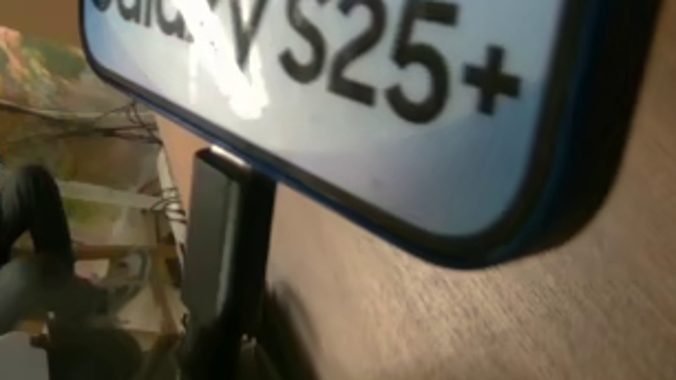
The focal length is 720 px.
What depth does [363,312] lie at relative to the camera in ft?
1.428

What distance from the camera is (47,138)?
220.2 cm

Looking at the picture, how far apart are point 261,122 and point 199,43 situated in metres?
0.013

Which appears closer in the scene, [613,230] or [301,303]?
[613,230]

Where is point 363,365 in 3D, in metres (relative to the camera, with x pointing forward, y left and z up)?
(0.429, -0.012, -0.099)

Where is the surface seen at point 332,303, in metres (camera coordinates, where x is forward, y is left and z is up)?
(0.459, 0.005, -0.069)

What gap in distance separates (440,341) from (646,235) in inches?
4.67

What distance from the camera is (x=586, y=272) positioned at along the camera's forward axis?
1.068 feet

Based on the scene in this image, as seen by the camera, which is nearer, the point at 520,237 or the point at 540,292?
the point at 520,237

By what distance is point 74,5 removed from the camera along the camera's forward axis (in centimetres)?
74.6

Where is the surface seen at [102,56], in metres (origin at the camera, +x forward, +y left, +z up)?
(0.091, 0.031, 0.018)

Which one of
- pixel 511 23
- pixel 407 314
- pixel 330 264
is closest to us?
pixel 511 23

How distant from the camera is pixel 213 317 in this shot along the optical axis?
0.086 meters

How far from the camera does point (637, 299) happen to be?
307 millimetres

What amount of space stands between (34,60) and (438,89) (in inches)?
99.23

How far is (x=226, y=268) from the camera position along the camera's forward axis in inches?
3.30

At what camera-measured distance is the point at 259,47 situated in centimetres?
6.6

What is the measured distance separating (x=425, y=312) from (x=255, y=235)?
12.63 inches

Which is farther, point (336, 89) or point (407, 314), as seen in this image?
point (407, 314)

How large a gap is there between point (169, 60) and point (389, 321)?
1.149ft

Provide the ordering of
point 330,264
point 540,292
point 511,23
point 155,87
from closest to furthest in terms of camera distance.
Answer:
point 511,23, point 155,87, point 540,292, point 330,264

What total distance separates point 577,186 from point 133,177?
244.1 cm

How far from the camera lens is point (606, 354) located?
0.314 meters
